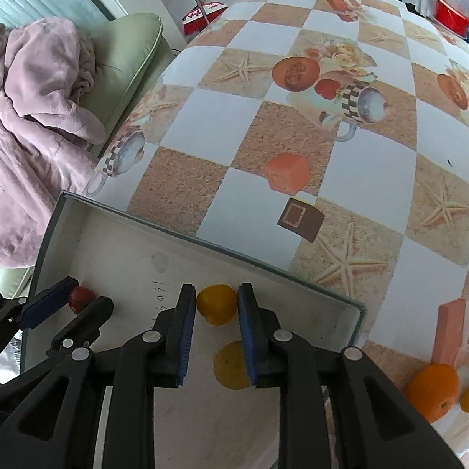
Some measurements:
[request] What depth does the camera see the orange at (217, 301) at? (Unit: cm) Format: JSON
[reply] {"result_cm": 11.5}
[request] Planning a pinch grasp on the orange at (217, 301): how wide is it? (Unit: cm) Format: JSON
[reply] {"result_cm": 2.1}
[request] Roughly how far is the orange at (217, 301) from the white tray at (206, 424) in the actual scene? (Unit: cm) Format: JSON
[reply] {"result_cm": 8.8}
